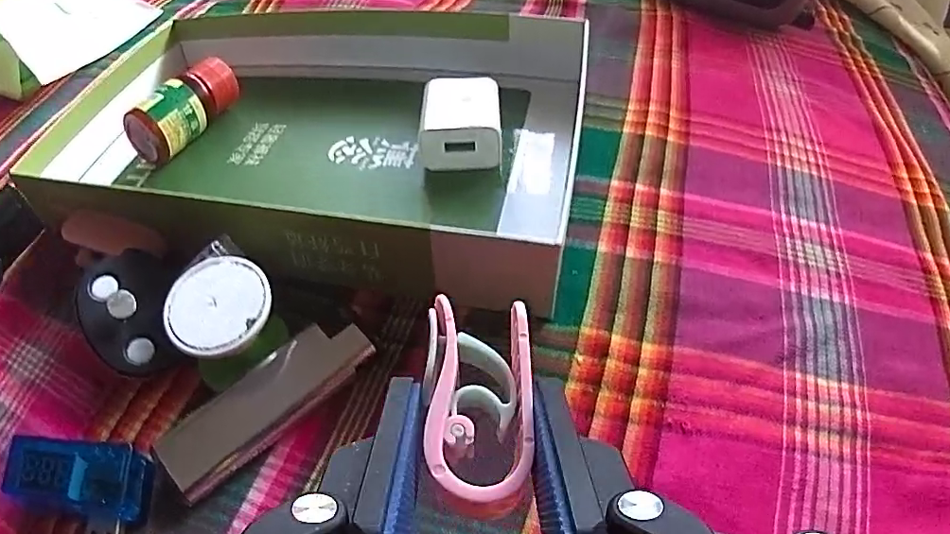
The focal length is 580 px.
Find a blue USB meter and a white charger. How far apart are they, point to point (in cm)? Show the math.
Blue USB meter: at (54, 474), depth ≈ 13.7 cm
White charger: at (459, 116), depth ≈ 22.9 cm
Difference in the image plane ≈ 17.5 cm
Depth difference = 22.9 - 13.7 = 9.2 cm
Total distance = √(difference in the image plane² + depth difference²) = √(17.5² + 9.2²) = 19.8 cm
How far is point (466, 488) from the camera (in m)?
0.103
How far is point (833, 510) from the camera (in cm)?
13.3
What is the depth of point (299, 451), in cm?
16.0
